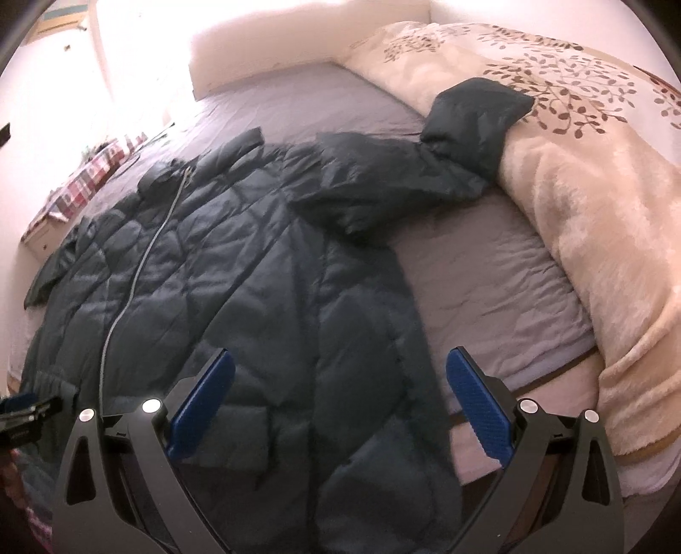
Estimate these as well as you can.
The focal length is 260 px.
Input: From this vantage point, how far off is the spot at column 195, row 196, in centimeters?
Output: Estimated at 29.5 centimeters.
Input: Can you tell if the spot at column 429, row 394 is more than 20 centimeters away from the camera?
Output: no
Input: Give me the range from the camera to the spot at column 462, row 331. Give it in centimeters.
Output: Close to 17.3 centimeters.
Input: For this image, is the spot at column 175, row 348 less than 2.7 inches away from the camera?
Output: no
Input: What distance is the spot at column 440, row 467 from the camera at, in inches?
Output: 4.3 inches.
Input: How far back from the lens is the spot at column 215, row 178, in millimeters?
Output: It's roughly 315 millimeters from the lens.
